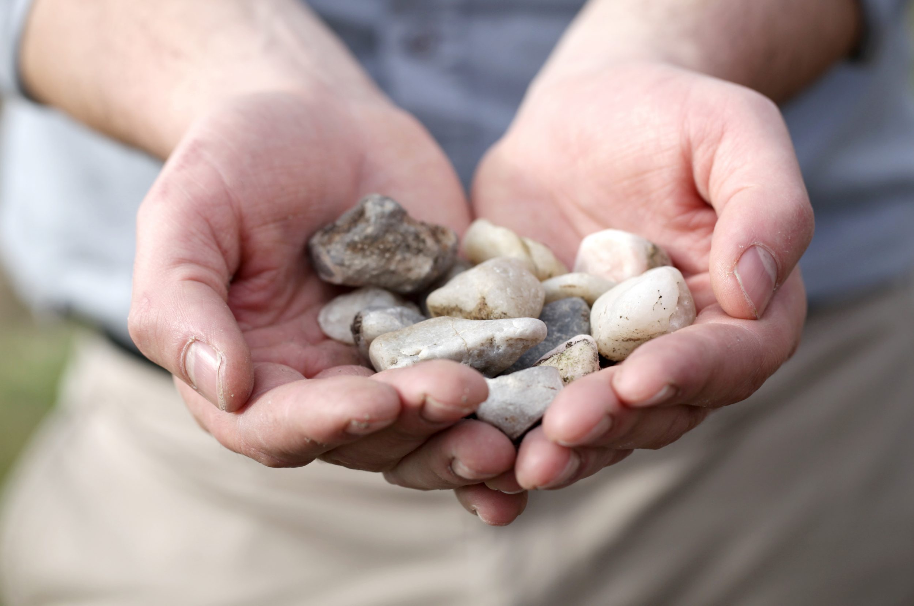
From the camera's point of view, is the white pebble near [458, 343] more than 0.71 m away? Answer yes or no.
No.

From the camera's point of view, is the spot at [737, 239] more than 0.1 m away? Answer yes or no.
Yes.

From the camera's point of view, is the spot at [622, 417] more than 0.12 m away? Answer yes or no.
Yes.

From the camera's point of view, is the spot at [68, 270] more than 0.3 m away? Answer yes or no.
Yes.

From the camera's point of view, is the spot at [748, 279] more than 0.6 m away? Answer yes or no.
No.

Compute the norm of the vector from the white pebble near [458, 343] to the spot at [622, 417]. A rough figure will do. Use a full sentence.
The spot at [622, 417] lies at a distance from the white pebble near [458, 343] of about 0.06 m.

